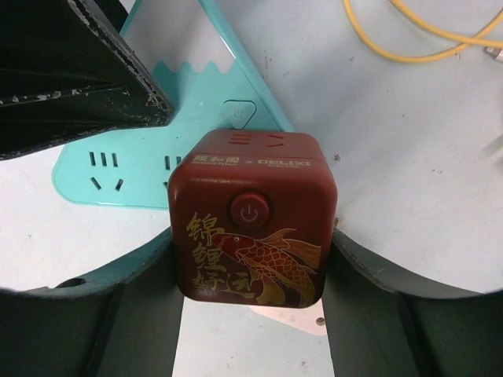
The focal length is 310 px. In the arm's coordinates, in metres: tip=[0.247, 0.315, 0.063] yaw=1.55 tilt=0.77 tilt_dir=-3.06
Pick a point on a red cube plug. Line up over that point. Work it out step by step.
Red cube plug: at (251, 196)
Spot straight below the gripper: (252, 225)
Gap right in the image ~ 0.005 m
Gap up in the image ~ 0.021 m
Image right, in the arm's axes = (cos(yaw), sin(yaw)) = (cos(1.55), sin(1.55)) = (0.021, 1.000)
Image up, in the arm's axes = (-sin(yaw), cos(yaw)) = (-1.000, 0.021)
Move = gap right * image right + gap up * image up = 0.005 * (0.021, 1.000) + 0.021 * (-1.000, 0.021) = (-0.021, 0.005) m
Target = tip + move = (0.247, 0.315) + (-0.021, 0.005) = (0.226, 0.320) m
Distance to move = sqrt((-0.021)**2 + 0.005**2) = 0.022 m
Lined up before the move (within 0.02 m)? 0.022 >= 0.02, so no
